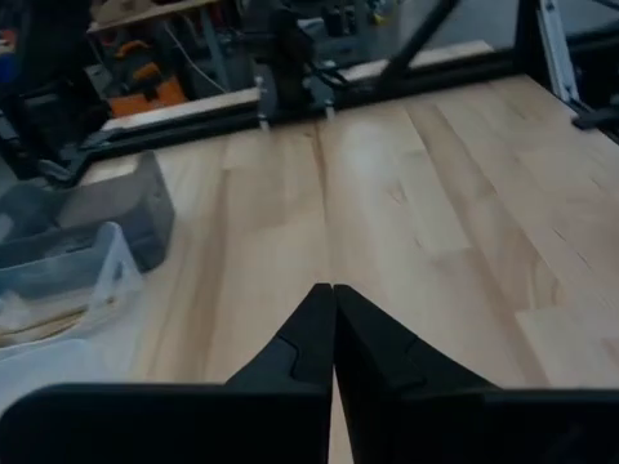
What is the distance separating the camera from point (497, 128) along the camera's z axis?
0.548 meters

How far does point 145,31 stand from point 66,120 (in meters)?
0.729

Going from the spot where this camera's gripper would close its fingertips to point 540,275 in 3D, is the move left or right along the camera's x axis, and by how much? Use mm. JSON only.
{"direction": "right", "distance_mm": 187}

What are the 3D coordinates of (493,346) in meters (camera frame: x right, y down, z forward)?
(0.137, 0.085, 0.313)

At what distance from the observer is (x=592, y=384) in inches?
10.93

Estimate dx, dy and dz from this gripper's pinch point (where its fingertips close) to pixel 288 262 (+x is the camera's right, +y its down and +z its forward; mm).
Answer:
(-30, 11, 316)

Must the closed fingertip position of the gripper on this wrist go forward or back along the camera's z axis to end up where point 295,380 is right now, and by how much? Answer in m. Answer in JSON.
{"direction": "back", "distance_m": 0.050}

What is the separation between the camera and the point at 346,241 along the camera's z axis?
43.4 centimetres

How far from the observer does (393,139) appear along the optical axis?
0.575m

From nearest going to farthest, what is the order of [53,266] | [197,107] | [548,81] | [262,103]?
[53,266] → [548,81] → [262,103] → [197,107]

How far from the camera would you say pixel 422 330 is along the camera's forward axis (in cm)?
33.4

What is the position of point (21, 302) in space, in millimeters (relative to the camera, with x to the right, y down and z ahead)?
(-321, 78, 453)

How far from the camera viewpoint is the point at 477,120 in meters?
0.573

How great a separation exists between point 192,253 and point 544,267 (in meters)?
0.349

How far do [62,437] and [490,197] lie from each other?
464 millimetres

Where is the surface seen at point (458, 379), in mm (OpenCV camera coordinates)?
(22, 22, 61)

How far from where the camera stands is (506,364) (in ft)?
0.982

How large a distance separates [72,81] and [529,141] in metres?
2.907

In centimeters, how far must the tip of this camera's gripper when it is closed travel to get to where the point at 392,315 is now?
25.4

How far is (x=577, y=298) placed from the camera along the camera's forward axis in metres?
0.330

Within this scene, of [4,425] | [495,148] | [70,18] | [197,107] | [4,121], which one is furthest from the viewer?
[4,121]

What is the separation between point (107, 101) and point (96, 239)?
2.384 m

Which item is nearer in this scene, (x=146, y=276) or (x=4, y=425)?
(x=4, y=425)

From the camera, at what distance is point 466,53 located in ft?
2.420

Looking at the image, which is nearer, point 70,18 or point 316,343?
point 316,343

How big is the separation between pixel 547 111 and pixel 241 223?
0.426 meters

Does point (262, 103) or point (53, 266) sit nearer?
point (53, 266)
